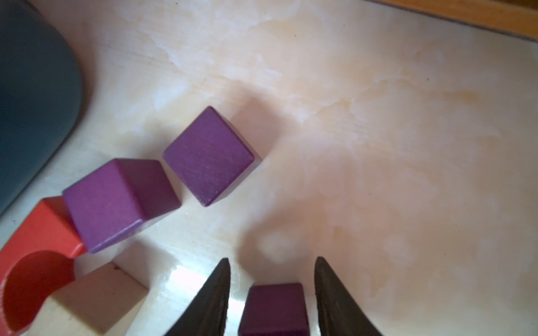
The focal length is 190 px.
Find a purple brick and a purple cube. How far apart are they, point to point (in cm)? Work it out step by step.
Purple brick: at (210, 156), depth ≈ 7.8 cm
Purple cube: at (124, 196), depth ≈ 7.9 cm
Offset in the image plane ≈ 4.0 cm
Depth offset = 7.9 - 7.8 = 0.1 cm
Distance = √(offset in the image plane² + depth offset²) = √(4.0² + 0.1²) = 4.0 cm
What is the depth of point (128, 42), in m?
0.112
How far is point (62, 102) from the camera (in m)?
0.096
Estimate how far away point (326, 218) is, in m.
0.104
